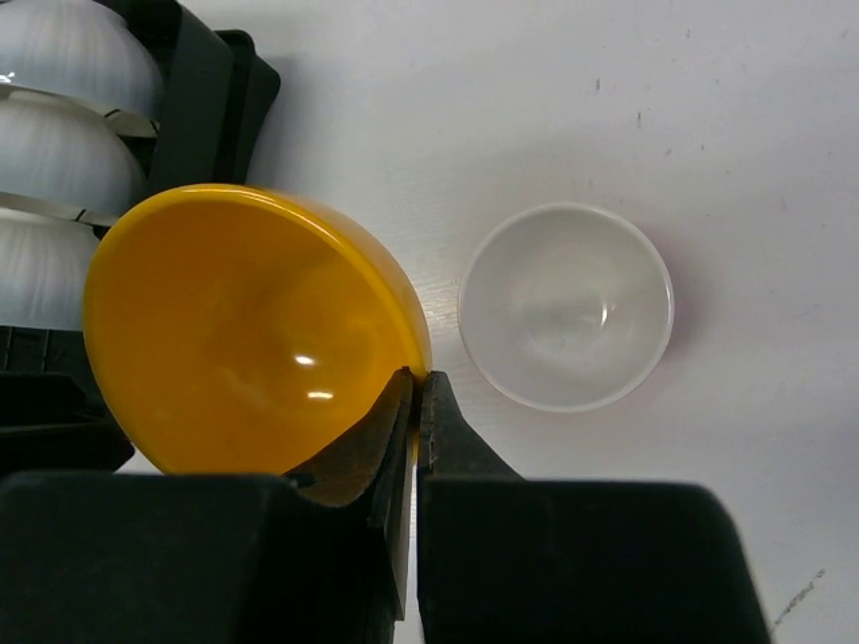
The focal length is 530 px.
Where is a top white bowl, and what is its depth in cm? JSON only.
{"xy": [568, 295], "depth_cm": 34.4}
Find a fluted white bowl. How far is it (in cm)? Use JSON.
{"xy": [46, 254], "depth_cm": 30.3}
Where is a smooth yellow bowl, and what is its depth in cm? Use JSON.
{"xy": [251, 321], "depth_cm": 19.7}
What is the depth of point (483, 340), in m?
0.325
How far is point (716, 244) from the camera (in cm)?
32.2
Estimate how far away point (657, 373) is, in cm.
32.6
